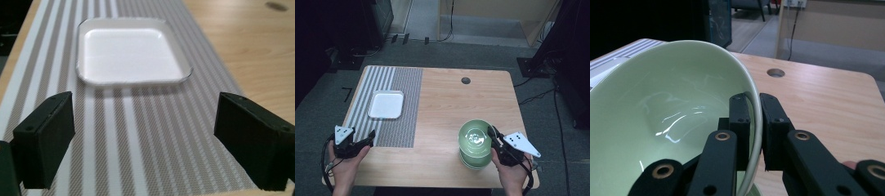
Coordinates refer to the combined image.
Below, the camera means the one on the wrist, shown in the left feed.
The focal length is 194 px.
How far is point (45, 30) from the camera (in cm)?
31.7
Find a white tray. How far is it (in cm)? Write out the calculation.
Pixel: (131, 52)
Endpoints: (77, 52), (182, 52)
Apparent size = 182 − 77 = 105 px
Physical size ≈ 15.1 cm
Distance from the camera = focal length × physical size ÷ apparent size = 194 × 15.1 ÷ 105 = 27.9 cm
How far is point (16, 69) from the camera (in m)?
0.25
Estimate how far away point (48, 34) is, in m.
0.31
